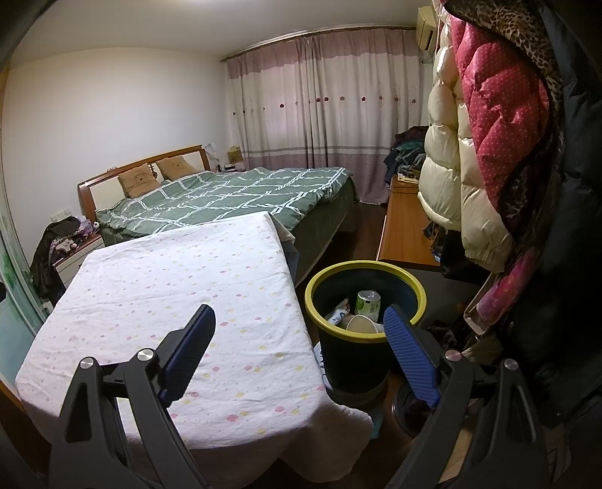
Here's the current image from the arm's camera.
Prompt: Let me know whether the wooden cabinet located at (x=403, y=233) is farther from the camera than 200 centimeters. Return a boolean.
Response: False

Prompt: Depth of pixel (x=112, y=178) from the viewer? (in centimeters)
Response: 183.0 centimeters.

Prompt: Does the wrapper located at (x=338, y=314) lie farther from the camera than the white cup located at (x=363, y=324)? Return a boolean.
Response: True

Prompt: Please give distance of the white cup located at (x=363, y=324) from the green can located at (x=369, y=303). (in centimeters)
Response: Around 9.4 centimeters.

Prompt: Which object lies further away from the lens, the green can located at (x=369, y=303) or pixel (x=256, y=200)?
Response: Pixel (x=256, y=200), by depth.

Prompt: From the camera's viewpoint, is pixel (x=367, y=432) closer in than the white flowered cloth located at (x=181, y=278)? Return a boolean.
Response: True

